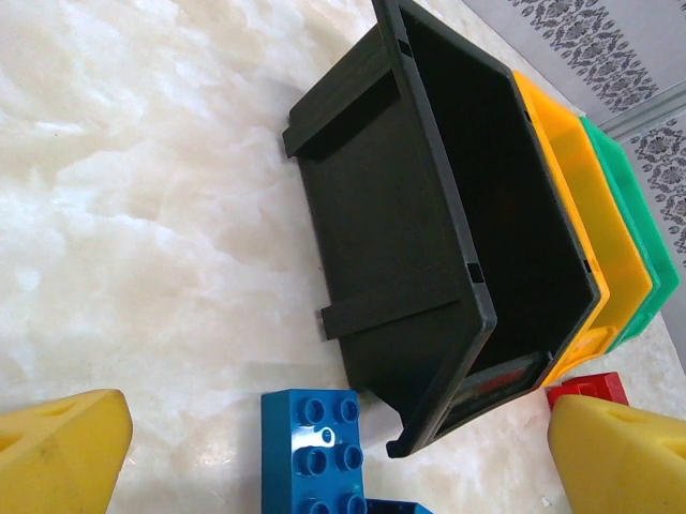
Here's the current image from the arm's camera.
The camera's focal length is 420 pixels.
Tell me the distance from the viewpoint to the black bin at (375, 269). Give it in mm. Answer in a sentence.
Relative to the camera, the black bin at (375, 269) sits at a depth of 173 mm.

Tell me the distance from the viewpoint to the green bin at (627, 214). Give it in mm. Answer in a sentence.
Relative to the camera, the green bin at (627, 214) sits at a depth of 308 mm.

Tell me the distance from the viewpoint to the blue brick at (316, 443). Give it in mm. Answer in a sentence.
Relative to the camera, the blue brick at (316, 443) sits at a depth of 145 mm.

